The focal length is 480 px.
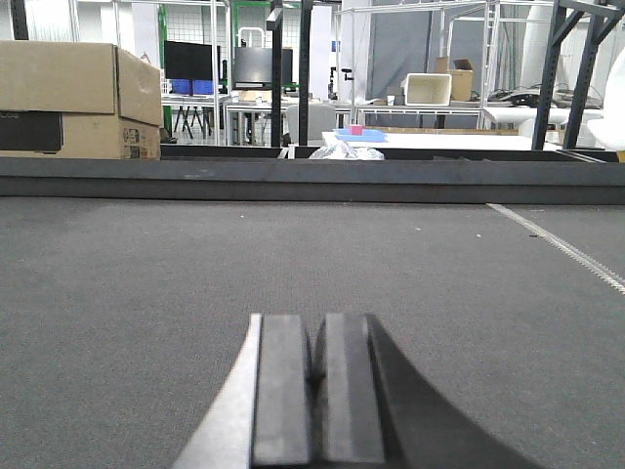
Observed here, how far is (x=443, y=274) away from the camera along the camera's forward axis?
0.622 meters

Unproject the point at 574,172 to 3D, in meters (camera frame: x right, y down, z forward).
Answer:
(0.502, -0.088, 0.935)

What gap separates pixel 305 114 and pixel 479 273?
62.70 inches

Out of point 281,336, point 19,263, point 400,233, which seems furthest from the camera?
point 400,233

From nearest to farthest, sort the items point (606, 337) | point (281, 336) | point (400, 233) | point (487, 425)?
point (281, 336) < point (487, 425) < point (606, 337) < point (400, 233)

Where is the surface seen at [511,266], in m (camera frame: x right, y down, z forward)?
(0.267, 0.064, 0.652)

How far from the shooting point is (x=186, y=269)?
62.1 centimetres

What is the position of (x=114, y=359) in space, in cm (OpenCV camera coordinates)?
(-16.9, 12.1, 42.0)

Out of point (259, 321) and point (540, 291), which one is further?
point (540, 291)

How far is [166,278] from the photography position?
1.932ft

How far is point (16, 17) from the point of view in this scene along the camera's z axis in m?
1.721

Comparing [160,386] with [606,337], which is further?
[606,337]

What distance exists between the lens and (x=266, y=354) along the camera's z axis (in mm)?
99

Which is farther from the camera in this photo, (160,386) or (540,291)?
(540,291)

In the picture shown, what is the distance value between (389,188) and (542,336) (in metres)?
0.505

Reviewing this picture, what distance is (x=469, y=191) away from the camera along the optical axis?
0.950m

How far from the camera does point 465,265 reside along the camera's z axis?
65.3 cm

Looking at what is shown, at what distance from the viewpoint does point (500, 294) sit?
56.6 centimetres

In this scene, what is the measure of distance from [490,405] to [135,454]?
0.844ft

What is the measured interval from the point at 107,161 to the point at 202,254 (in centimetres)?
37.4

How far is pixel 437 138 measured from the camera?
2.286 metres

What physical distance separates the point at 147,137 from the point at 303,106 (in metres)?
1.005

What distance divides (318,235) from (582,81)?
1566 millimetres
